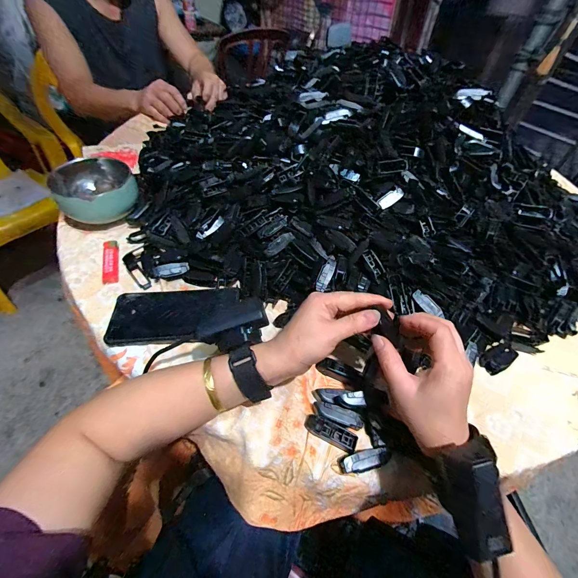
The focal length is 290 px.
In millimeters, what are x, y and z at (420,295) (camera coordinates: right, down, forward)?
(171, 8, 378)

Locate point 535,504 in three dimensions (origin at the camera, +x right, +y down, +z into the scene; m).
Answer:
(0.843, 0.738, 0.993)

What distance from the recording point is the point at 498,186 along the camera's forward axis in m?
0.450

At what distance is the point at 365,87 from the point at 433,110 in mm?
111

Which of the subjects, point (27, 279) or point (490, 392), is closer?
point (490, 392)

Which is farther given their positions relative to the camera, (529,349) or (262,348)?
(529,349)

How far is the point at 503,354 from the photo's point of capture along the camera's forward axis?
15.14 inches

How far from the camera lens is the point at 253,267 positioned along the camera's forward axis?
1.360 ft

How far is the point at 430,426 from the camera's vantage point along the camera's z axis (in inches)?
9.52

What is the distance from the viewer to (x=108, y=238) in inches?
18.66

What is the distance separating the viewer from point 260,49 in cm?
142.4

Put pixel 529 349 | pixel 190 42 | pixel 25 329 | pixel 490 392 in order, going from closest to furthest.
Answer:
pixel 490 392 → pixel 529 349 → pixel 190 42 → pixel 25 329

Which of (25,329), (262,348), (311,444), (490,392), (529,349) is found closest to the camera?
(262,348)

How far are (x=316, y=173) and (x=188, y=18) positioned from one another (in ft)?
5.999

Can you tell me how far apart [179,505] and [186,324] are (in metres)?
0.240

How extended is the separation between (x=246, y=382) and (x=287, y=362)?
4.8cm

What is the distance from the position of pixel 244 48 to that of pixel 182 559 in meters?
1.825

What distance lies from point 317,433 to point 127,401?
19.7 centimetres

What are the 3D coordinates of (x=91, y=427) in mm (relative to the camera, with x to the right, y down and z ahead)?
(-185, 130, 272)

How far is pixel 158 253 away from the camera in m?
0.439

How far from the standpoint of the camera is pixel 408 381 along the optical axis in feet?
0.865

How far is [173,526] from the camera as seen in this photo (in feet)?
1.224

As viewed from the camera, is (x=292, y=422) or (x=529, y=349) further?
(x=529, y=349)
